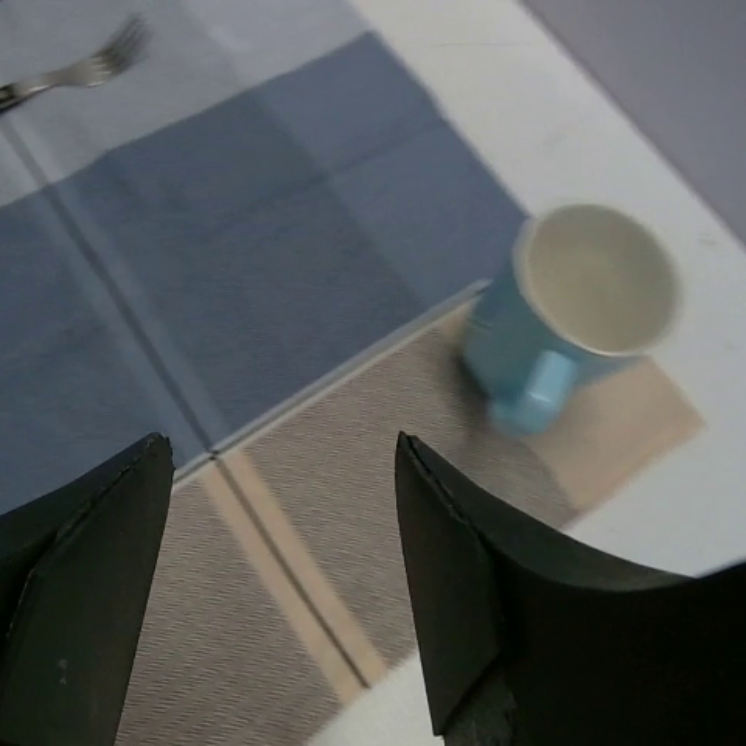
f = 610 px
If horizontal pixel positions are counted from the image's left edge, is the cup's value larger or smaller than the gripper's?
(A) smaller
(B) larger
(B)
Sorting the image centre and the cup by x ascending, which comes first, the centre or the object?
(A) the object
(B) the centre
(B)
